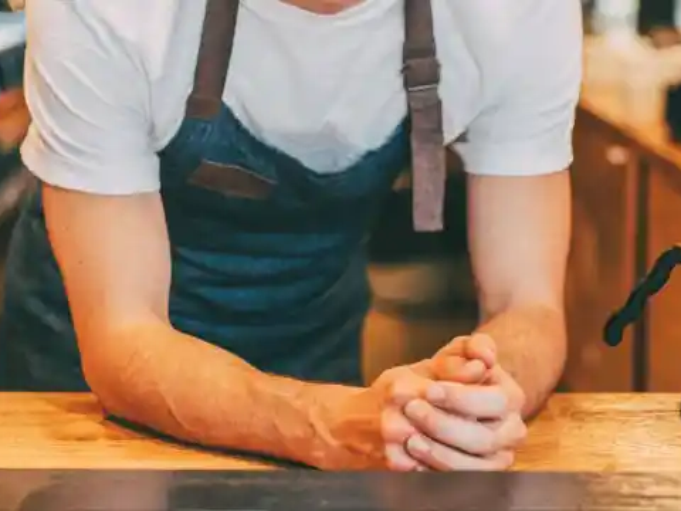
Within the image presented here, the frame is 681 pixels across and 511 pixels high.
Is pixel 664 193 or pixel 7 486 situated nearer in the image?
pixel 7 486

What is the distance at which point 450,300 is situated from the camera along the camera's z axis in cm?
442

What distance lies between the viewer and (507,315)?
1.41 meters

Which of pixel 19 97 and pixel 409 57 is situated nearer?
pixel 409 57

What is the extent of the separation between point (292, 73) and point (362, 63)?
67 millimetres

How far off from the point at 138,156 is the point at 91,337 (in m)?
0.17

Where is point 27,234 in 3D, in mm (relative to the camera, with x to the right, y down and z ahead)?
(-371, -24, 1752)

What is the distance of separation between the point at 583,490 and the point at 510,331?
425 millimetres

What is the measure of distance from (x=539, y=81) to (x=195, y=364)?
0.43 m

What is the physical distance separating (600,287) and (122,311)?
212cm

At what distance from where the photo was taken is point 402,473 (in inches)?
39.5

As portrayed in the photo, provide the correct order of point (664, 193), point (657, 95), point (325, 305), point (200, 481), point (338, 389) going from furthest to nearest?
point (657, 95)
point (664, 193)
point (325, 305)
point (338, 389)
point (200, 481)

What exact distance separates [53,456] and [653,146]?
174cm

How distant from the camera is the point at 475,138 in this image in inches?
57.3

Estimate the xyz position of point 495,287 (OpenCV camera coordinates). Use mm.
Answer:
(152, 31, 1443)

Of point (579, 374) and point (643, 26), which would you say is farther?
point (643, 26)

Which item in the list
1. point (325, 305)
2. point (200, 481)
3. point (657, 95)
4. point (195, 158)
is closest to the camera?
point (200, 481)

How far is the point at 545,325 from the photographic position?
55.0 inches

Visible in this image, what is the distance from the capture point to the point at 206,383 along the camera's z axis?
1.23 meters

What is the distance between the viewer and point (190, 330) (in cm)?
166

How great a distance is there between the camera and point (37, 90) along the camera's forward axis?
1.32 metres

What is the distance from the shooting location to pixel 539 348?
1.36m

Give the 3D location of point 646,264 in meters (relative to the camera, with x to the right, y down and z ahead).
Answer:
(0.59, 0.02, 2.85)
